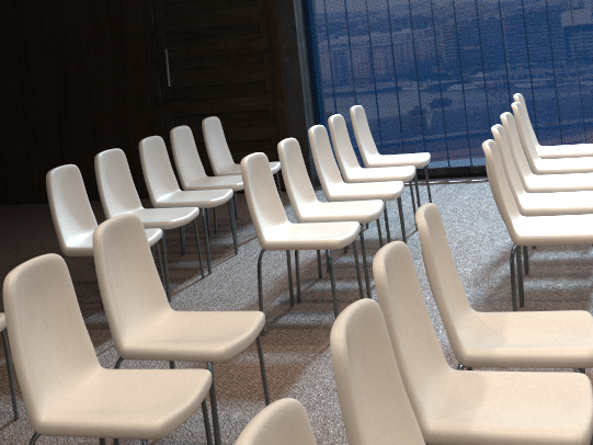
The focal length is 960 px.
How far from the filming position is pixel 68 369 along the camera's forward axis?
11.0 ft

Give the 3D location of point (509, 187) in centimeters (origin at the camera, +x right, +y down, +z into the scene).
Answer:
(110, -18, 509)

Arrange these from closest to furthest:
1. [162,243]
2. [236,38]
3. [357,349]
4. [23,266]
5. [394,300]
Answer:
[357,349] < [394,300] < [23,266] < [162,243] < [236,38]

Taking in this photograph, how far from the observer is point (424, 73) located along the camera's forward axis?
8.97 metres

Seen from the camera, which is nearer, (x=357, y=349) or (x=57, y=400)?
(x=357, y=349)

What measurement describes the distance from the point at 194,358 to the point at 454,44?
19.5 ft

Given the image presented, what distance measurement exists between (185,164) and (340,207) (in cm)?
188

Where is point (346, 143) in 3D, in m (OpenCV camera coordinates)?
(0.37, -0.58, 7.15)

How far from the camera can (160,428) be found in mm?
2978

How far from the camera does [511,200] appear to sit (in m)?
5.08

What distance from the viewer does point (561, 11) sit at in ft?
27.9

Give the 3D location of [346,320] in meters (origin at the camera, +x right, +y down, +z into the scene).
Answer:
(0.11, 0.22, 2.31)

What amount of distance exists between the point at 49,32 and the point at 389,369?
805 centimetres

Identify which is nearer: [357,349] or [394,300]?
[357,349]

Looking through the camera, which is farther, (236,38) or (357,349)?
(236,38)

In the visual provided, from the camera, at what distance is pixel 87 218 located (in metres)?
5.82

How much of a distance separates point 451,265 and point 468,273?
2419mm

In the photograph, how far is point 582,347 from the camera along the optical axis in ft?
10.6

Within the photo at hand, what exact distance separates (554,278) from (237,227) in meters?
2.99

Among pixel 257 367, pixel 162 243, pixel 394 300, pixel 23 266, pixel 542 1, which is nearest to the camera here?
pixel 394 300

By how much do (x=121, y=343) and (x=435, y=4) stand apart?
597 centimetres

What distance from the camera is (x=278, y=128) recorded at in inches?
366

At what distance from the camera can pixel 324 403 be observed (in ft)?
14.0
